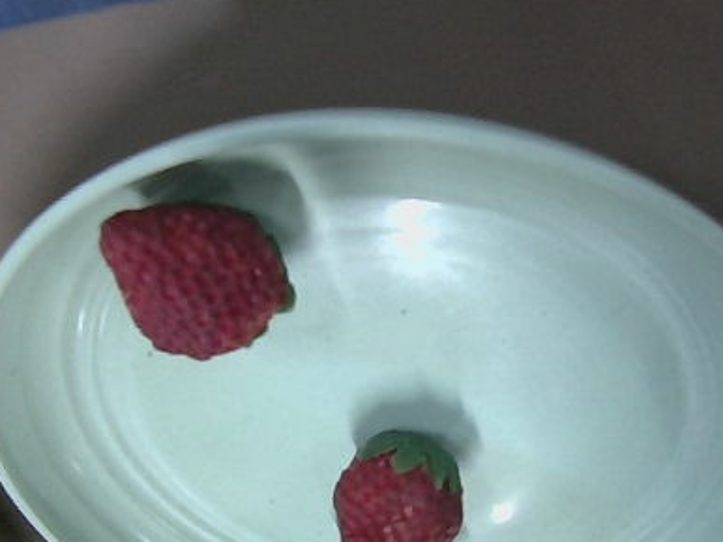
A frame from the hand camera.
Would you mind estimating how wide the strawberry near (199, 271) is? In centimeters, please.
I'd estimate 2.9 centimeters.
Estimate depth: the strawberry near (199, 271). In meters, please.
Its depth is about 0.158 meters.
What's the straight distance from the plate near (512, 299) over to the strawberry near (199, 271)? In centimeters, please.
Estimated: 6.5 centimeters.
